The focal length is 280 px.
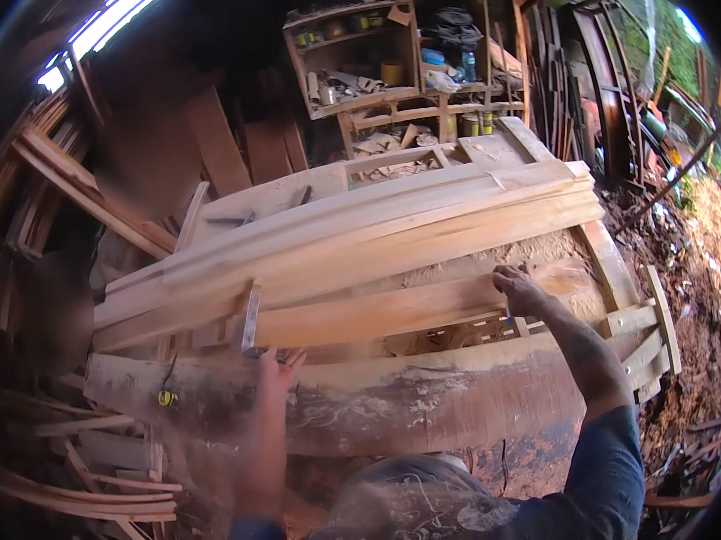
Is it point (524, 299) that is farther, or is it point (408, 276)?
point (408, 276)

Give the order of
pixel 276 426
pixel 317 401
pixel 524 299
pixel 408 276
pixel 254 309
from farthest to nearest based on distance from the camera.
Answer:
pixel 408 276, pixel 254 309, pixel 317 401, pixel 524 299, pixel 276 426

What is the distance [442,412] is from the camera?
51.6cm

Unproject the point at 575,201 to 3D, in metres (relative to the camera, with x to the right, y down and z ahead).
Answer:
(0.693, -0.227, 0.670)

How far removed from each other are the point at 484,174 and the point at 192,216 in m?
1.186

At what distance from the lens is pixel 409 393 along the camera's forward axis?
21.59 inches

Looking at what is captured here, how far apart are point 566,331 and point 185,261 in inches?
38.41

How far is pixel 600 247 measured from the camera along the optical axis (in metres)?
0.638

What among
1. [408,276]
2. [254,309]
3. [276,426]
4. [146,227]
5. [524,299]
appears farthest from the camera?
[146,227]

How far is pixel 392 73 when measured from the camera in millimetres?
1394

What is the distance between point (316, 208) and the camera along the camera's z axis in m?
0.701

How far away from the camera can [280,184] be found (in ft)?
3.622

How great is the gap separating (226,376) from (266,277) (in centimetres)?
29.0

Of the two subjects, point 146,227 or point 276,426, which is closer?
point 276,426

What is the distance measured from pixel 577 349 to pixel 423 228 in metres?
0.468

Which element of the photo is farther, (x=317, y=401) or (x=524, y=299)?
(x=317, y=401)

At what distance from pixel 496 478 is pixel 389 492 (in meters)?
1.214

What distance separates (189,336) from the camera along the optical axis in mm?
831

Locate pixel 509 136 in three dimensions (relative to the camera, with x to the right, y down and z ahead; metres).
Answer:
(0.653, -0.587, 0.979)

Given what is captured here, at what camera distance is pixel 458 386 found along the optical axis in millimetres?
539

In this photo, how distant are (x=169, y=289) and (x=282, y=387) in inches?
21.44

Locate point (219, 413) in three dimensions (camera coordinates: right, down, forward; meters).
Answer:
(-0.355, 0.362, 0.565)

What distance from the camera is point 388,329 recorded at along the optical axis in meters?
0.664
